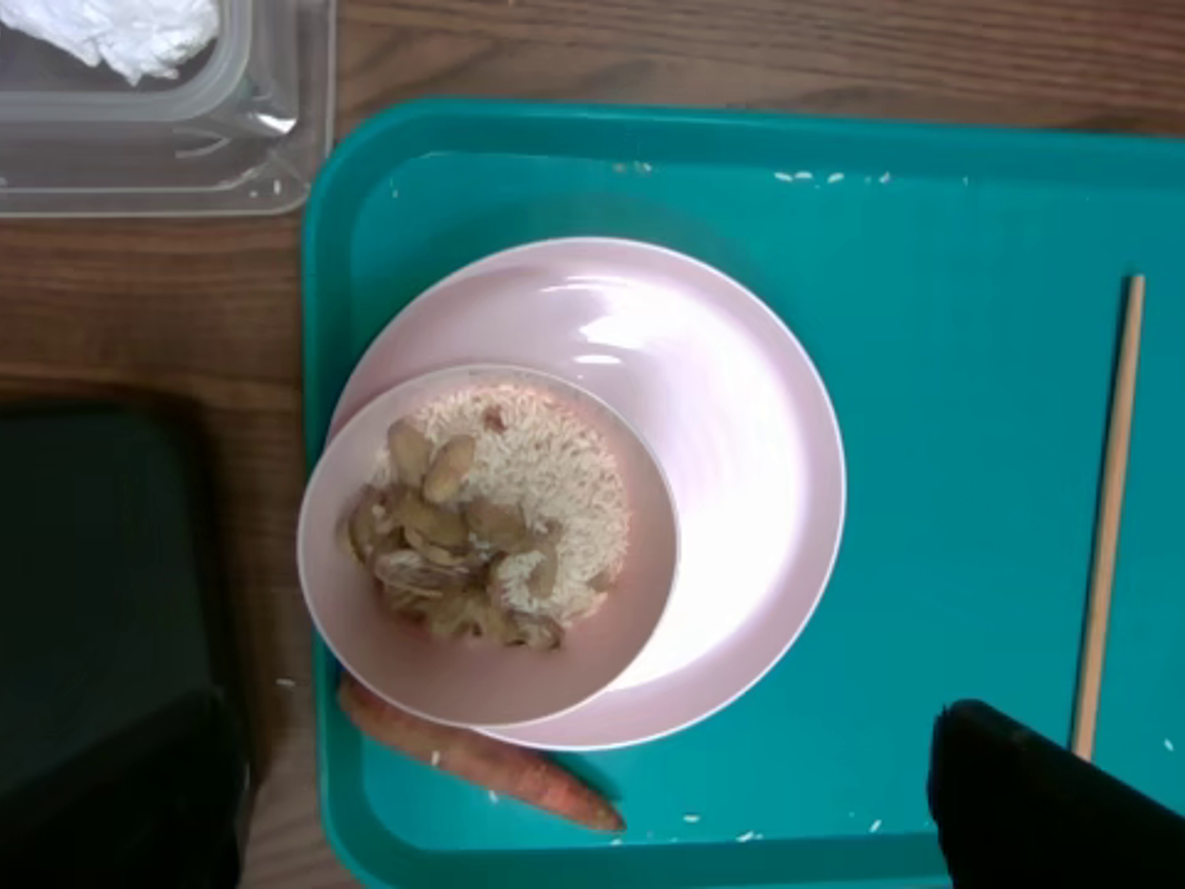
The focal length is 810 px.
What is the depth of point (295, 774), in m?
0.315
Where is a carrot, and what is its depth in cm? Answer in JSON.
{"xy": [502, 766], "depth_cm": 29.8}
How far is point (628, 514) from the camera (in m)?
0.286
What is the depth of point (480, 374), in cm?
26.8
